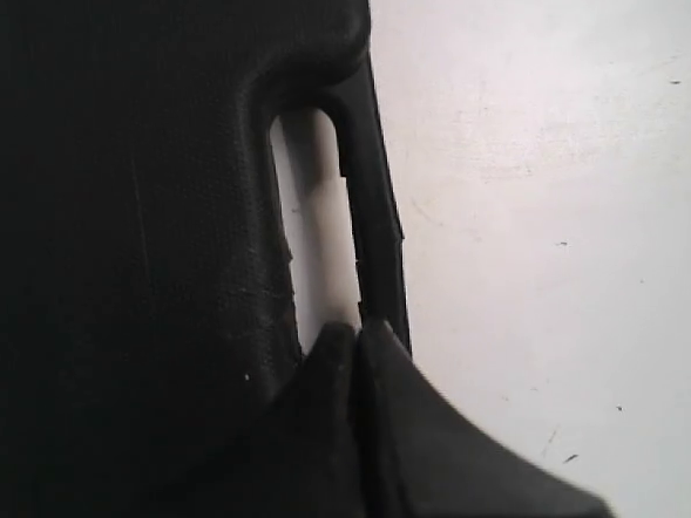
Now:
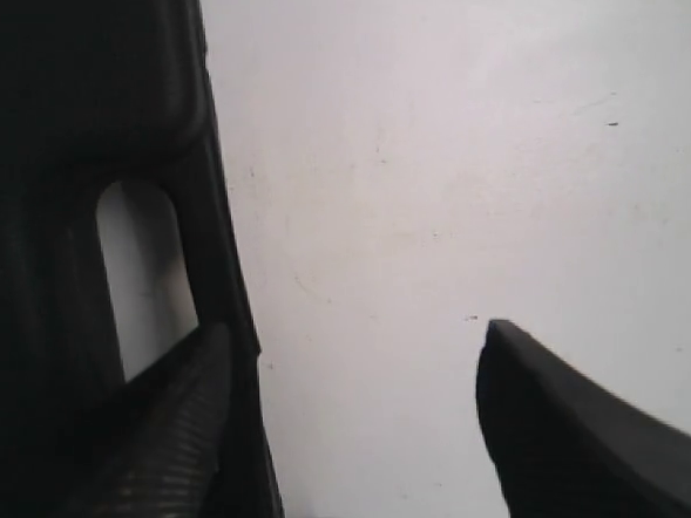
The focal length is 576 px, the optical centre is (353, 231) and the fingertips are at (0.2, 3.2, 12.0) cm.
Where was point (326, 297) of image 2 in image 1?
[439, 220]
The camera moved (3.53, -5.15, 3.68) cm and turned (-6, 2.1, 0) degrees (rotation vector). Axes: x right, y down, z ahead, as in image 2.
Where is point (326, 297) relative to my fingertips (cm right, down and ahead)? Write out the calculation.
Same point in image 1: (439, 220)
Lens distortion: small
Without the rotation = (439, 220) rotated by (6, -2.1, 0) degrees = (418, 160)
Parallax in y = 160 - 297 = -137 px
Pixels from centre = 160 - 231 = -71 px
Depth = (focal length * move down - pixels from centre * move ahead) / parallax = (576 * (-5.15) - (-71) * 3.68) / (-137) = (-2966.4 - (-261.28)) / (-137) = -2705.12 / (-137) = 19.7 cm
Right of the camera = (x - centre x) * depth / focal length = (326 - 353) * 19.7 / 576 = -0.9 cm
Down from the camera = (y - centre y) * depth / focal length = (297 - 231) * 19.7 / 576 = 2.3 cm
Offset = (right, down, depth) - fingertips = (-0.9, 2.3, 19.7) - (0.2, 3.2, 12.0) = (-1.1, -0.9, 7.7) cm
Would closing now pinch that exact spot? no
